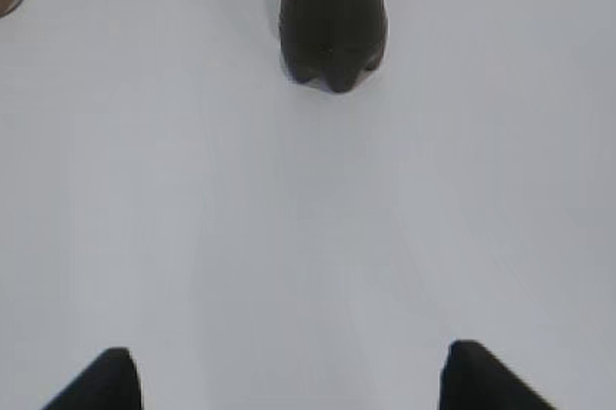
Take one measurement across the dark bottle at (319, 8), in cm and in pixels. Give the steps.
True size ~ 5.2 cm
Endpoints: (280, 10), (385, 6)
Size in pixels = sqrt((385 - 280)**2 + (10 - 6)**2) = 105 px
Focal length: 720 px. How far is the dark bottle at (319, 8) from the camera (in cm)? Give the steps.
Depth = focal length * true size / size in pixels = 720 * 5.2 / 105 = 35.7 cm
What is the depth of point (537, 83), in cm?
38.1
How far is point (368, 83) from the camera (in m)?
0.392
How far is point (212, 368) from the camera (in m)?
0.301
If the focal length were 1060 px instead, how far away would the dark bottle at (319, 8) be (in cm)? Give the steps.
Depth = focal length * true size / size in pixels = 1060 * 5.2 / 105 = 52.5 cm
